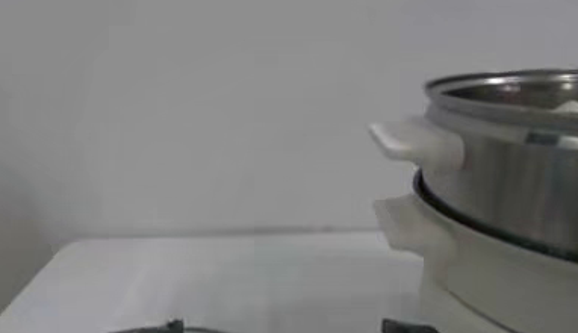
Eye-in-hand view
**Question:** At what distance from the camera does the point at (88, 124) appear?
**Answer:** About 24.8 in.

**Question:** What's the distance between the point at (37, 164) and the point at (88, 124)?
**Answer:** About 3.6 in.

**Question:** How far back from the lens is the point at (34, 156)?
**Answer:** About 25.1 in.

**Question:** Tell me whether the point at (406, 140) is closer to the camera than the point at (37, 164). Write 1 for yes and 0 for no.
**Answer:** 1

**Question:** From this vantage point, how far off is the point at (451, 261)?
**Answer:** About 12.5 in.

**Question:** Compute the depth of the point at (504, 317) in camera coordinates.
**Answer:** About 11.4 in.

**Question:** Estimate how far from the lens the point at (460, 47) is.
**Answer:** About 24.8 in.

